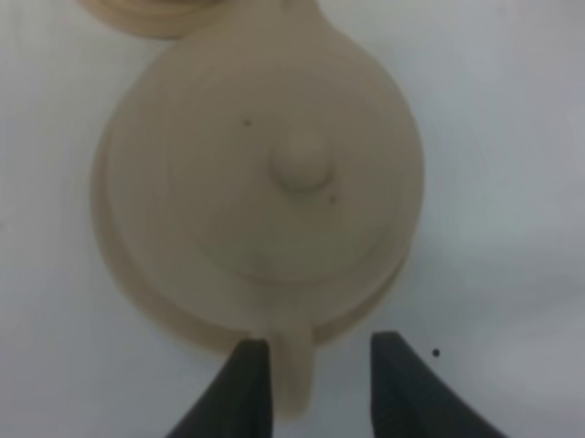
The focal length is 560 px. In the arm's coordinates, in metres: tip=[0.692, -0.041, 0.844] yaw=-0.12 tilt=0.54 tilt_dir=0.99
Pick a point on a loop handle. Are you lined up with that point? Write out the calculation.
Loop handle: at (292, 365)
Going straight down, the gripper lands at: (237, 323)
Gap right in the image ≈ 0.021 m
Gap up in the image ≈ -0.016 m
Image right, in the arm's axes = (cos(yaw), sin(yaw)) = (cos(-0.12), sin(-0.12)) = (0.993, -0.120)
Image up, in the arm's axes = (-sin(yaw), cos(yaw)) = (0.120, 0.993)
Move = gap right · image right + gap up · image up = 0.021 · (0.993, -0.120) + (-0.016) · (0.120, 0.993) = (0.019, -0.018) m
Goal = tip + move = (0.692, -0.041) + (0.019, -0.018) = (0.711, -0.059) m
Distance to move = √(0.019² + (-0.018)²) = 0.026 m
Lined up (within 0.02 m)? 0.026 ≥ 0.02, so no
